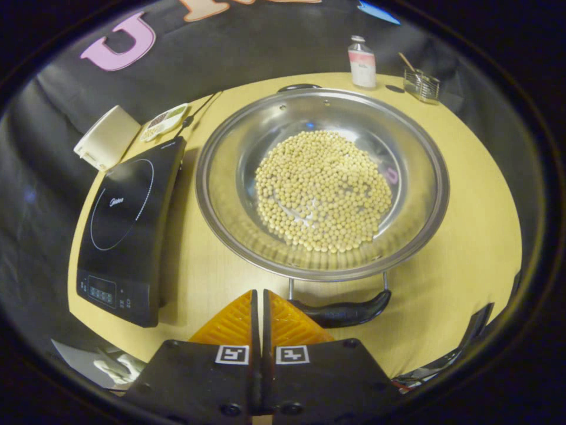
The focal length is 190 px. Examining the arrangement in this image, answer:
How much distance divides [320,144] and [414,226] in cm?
17.8

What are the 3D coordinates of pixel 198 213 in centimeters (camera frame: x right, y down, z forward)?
(-12.0, 0.1, 25.3)

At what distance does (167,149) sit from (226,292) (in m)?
0.277

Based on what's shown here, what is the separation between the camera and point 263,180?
0.243 meters

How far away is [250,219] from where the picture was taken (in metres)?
0.207

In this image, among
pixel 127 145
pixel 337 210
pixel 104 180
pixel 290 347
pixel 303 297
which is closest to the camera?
pixel 290 347

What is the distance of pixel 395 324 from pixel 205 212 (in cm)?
24.2

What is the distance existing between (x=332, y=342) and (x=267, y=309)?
5.5 centimetres

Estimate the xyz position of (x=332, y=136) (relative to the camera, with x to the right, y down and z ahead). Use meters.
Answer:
(0.078, -0.130, 0.259)

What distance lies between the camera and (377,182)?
21.9 centimetres

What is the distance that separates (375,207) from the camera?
205 mm

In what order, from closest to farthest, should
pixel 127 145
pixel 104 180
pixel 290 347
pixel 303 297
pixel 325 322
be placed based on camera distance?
pixel 290 347
pixel 325 322
pixel 303 297
pixel 104 180
pixel 127 145

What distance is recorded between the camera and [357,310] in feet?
0.418

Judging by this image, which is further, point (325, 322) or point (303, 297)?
point (303, 297)

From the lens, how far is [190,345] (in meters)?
0.056

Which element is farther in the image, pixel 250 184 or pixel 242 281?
pixel 250 184

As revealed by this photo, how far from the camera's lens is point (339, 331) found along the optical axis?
15.5 centimetres

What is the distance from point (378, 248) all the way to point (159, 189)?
0.930 ft

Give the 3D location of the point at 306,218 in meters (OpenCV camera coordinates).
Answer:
(0.027, 0.008, 0.213)

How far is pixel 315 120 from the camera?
0.867ft

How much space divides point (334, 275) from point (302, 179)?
0.144 metres

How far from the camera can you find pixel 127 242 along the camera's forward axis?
0.186 meters

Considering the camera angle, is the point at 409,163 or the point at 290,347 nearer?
the point at 290,347
